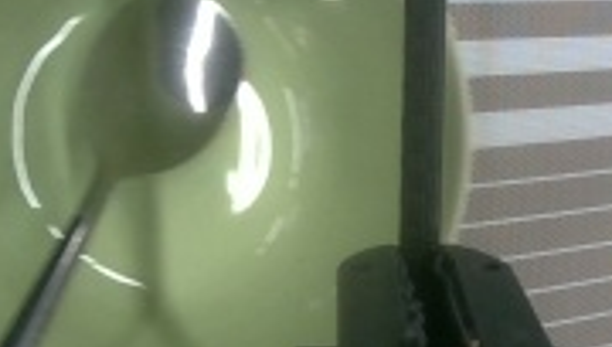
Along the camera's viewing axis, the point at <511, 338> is 7.8 cm out.
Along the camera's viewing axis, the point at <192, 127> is 18.2 cm out.
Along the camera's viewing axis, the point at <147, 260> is 19.7 cm out.
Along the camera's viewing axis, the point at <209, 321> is 19.0 cm out.
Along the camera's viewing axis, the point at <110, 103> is 17.7 cm out.
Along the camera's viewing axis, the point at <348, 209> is 19.0 cm out.
